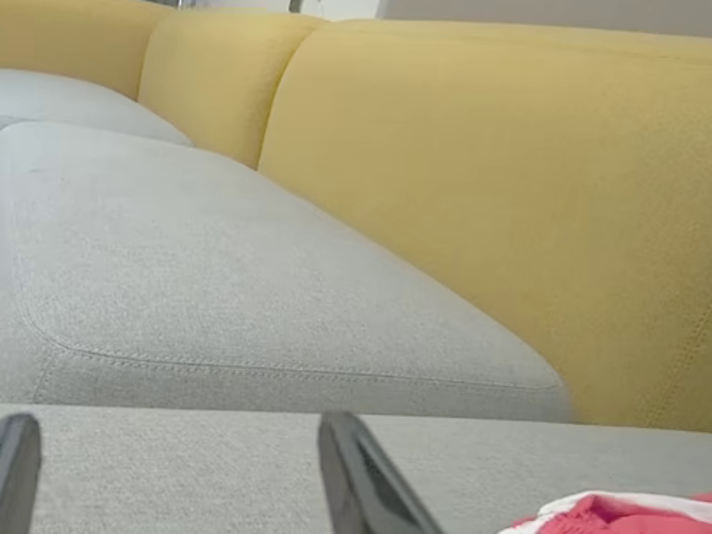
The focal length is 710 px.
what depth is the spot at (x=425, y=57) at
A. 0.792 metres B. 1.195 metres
B
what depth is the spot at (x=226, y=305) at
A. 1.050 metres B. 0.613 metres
B
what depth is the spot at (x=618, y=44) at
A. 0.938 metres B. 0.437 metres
A
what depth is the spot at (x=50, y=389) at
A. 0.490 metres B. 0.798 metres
A
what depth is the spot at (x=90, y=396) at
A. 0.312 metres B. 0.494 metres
B
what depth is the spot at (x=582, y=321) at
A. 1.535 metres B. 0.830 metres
B
